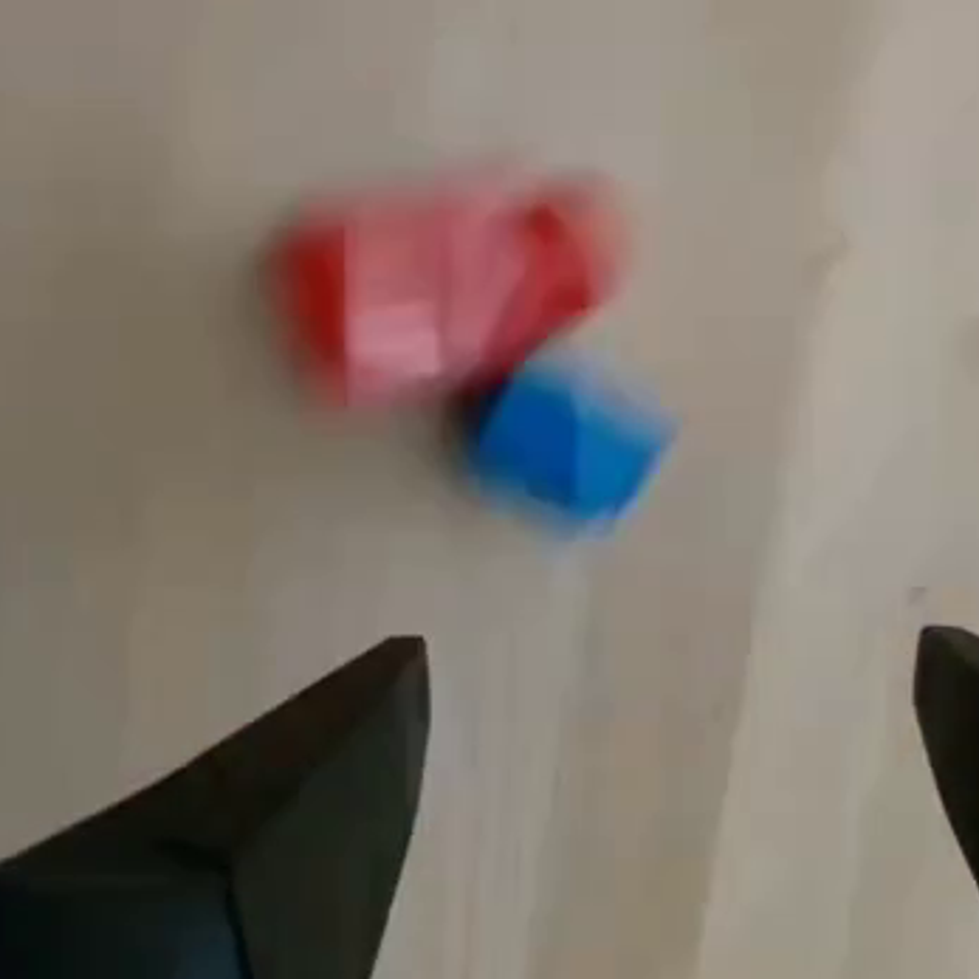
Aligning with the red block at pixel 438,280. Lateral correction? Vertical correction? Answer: 3.4 cm left; 3.8 cm up.
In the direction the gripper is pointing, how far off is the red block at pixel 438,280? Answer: Approximately 6.5 cm.
